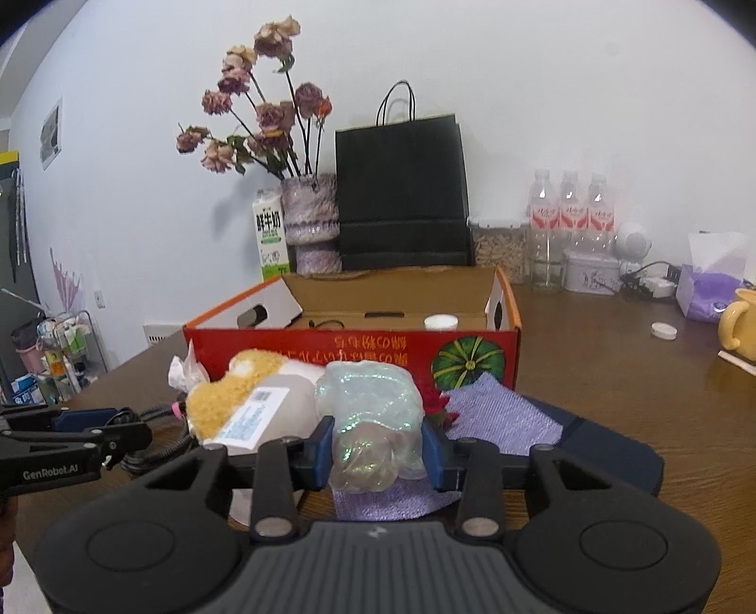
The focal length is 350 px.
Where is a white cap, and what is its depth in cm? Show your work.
Pixel: (434, 318)
Edge pixels: (424, 322), (458, 322)
Size in the image = 458 − 424 = 34 px
Real size ≈ 4.1 cm
Distance from the camera = focal length × real size / size in the image = 350 × 4.1 / 34 = 42.2 cm
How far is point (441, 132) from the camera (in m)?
0.550
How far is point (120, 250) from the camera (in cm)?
111.4
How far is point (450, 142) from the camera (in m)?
0.551
